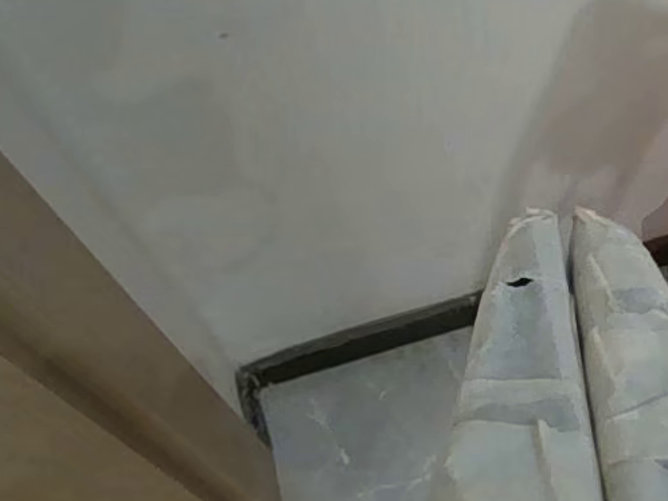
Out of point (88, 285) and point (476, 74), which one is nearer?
point (88, 285)

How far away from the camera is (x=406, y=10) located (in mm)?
503

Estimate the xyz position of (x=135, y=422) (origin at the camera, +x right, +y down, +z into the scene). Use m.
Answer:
(-0.110, 0.098, 0.520)

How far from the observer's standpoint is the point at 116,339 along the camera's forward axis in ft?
1.642

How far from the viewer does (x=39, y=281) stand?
424mm

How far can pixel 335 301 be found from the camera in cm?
78.0

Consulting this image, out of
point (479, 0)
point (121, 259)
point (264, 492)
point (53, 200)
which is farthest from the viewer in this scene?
point (264, 492)

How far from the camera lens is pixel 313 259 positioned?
71.2 centimetres

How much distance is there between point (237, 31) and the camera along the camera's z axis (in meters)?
0.492

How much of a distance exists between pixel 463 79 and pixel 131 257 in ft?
0.875

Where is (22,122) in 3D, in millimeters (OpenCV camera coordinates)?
(-168, -69, 522)

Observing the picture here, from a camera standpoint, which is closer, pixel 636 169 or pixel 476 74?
pixel 476 74

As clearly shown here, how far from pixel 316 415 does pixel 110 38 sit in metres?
0.455

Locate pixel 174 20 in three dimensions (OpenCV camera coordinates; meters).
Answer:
(-0.080, -0.118, 0.479)

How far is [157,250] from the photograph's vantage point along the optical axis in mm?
654

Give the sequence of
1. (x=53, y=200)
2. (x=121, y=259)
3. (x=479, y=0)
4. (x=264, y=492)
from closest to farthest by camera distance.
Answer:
1. (x=479, y=0)
2. (x=53, y=200)
3. (x=121, y=259)
4. (x=264, y=492)

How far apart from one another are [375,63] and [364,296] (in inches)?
11.42

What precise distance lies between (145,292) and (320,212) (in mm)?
147

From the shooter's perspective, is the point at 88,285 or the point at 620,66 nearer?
the point at 88,285

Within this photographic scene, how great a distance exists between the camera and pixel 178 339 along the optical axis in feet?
2.452

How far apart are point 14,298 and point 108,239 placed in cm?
23.2

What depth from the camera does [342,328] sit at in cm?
82.7

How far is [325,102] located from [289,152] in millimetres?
50
